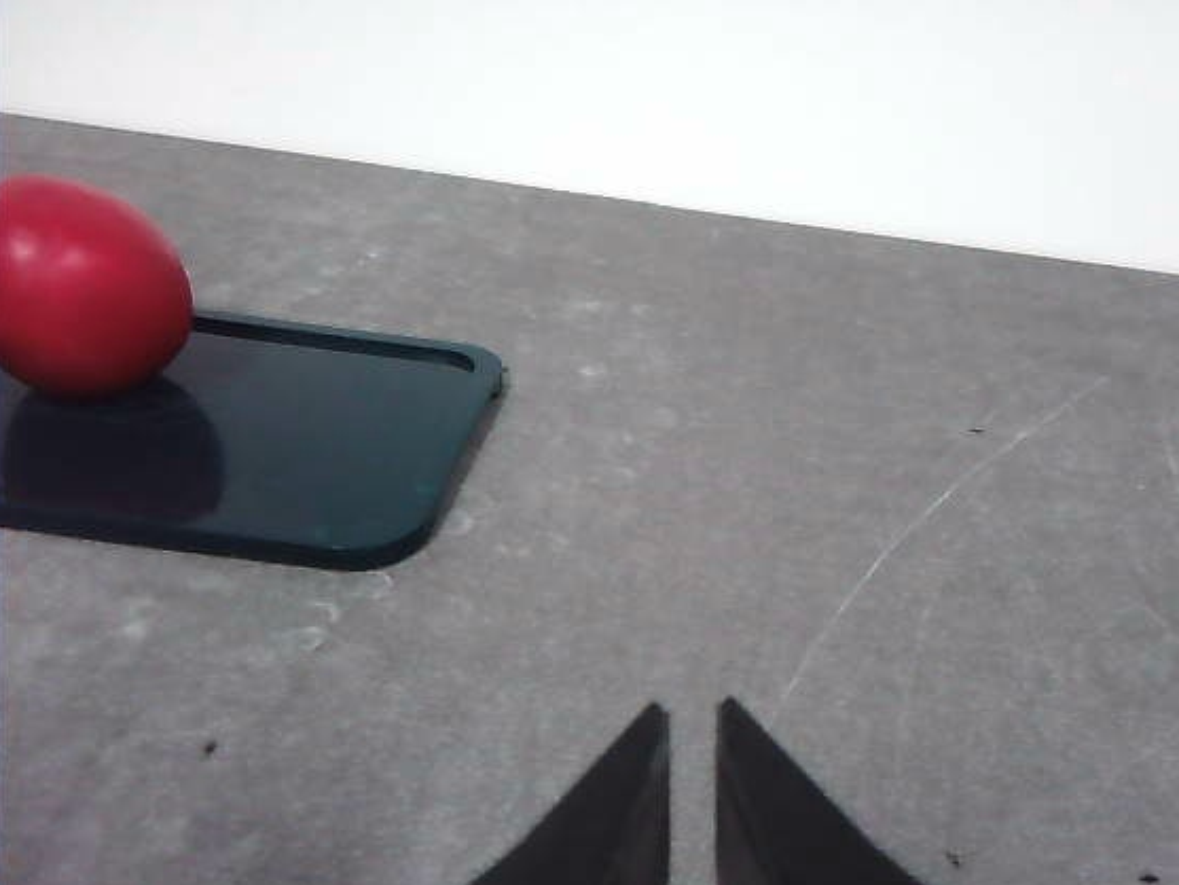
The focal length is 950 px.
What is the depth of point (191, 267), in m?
0.49
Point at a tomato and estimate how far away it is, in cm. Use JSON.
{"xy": [89, 280], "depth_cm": 33.9}
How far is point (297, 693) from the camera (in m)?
0.27
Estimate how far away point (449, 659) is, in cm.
28.7
